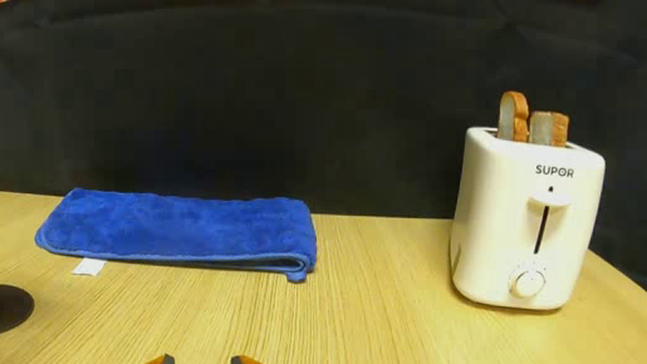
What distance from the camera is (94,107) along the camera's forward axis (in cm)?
45.9

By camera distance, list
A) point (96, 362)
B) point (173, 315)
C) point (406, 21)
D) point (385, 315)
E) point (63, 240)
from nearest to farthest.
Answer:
point (96, 362) < point (173, 315) < point (385, 315) < point (63, 240) < point (406, 21)

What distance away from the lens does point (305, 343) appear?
0.25 metres

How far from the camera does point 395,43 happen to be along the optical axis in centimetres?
42.5

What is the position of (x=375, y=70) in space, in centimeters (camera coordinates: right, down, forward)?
(6.4, -14.0, 43.8)

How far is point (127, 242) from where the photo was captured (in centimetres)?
36.1

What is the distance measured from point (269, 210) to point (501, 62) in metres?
0.35

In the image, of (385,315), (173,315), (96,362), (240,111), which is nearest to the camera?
(96,362)

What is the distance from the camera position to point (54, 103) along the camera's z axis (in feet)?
1.50

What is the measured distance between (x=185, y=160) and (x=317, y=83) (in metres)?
0.20

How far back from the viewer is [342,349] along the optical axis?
0.25 meters

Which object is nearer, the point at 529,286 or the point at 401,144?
the point at 529,286

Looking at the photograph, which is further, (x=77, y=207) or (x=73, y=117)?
(x=73, y=117)

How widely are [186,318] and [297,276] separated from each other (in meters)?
0.11

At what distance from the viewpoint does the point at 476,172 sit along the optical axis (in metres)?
0.31

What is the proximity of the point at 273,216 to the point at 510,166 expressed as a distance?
10.74 inches

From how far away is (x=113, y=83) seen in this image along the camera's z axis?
1.463 feet

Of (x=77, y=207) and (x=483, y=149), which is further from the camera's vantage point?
(x=77, y=207)

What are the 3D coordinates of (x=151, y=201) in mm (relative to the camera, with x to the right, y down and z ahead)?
(-211, 27, 461)

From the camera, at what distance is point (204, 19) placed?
1.362 ft

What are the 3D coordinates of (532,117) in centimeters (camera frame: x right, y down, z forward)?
(24.0, -7.9, 39.9)

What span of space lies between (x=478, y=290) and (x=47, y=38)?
1.976 feet

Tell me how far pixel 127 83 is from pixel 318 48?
24.3 centimetres
